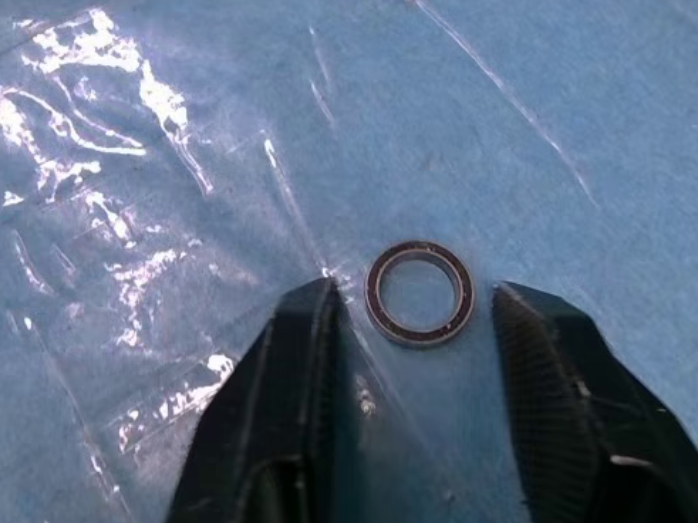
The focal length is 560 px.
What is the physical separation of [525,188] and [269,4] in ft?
0.25

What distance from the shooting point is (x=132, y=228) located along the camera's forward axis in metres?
0.11

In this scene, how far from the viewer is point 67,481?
94 millimetres

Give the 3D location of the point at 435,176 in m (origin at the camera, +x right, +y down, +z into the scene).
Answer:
(0.018, -0.018, 0.118)

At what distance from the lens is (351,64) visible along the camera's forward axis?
12.8 cm

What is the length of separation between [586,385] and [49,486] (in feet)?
0.28

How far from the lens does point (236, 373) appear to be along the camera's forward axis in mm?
74

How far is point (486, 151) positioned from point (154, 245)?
0.07 metres

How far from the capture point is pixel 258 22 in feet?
0.44

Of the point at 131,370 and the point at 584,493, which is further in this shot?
the point at 131,370

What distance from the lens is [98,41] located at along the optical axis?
0.13 metres

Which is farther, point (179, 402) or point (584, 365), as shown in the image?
point (179, 402)

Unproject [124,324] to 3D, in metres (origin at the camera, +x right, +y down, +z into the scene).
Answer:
(-0.042, 0.012, 0.105)

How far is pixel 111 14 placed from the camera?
132 mm

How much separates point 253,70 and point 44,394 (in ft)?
0.26

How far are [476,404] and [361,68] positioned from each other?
0.08m

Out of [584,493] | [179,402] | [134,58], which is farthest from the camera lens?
[134,58]

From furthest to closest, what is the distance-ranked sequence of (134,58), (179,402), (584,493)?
(134,58), (179,402), (584,493)

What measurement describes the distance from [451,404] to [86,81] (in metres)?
0.10

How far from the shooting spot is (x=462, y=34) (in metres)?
0.13

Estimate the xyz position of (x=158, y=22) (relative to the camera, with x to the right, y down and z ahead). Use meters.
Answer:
(-0.046, -0.057, 0.131)

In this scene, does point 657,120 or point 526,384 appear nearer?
point 526,384

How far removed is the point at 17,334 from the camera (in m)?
0.10
